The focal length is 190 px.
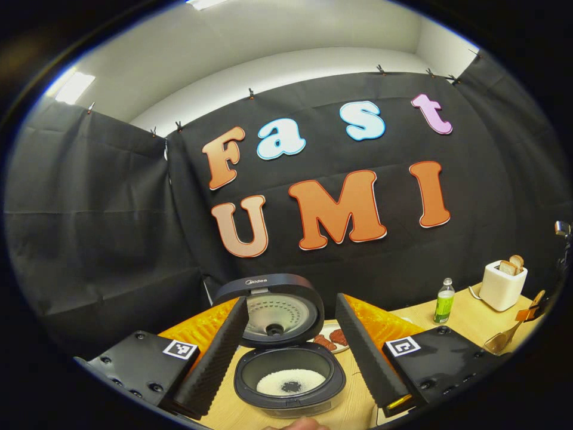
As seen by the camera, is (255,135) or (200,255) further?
(200,255)

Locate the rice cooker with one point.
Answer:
[286, 370]

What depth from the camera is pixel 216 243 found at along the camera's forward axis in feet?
3.304

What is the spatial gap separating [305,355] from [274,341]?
85mm

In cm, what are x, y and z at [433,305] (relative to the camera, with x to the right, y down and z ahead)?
(61.0, 42.2, 52.5)

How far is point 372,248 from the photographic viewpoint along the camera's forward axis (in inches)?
26.37

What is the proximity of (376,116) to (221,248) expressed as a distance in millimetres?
1093

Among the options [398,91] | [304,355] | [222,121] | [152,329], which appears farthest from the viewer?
[222,121]

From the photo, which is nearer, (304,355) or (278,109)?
(304,355)

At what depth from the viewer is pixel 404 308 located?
597mm

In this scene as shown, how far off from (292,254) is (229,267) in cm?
43.1

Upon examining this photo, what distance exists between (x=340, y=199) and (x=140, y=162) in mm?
1091

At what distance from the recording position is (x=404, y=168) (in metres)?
0.624

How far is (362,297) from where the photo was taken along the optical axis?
26.67 inches

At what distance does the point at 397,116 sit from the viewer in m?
0.635

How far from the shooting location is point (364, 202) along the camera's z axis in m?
0.681

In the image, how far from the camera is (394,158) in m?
0.642

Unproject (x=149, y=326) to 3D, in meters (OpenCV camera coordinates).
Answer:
(-0.601, 0.551, 0.530)
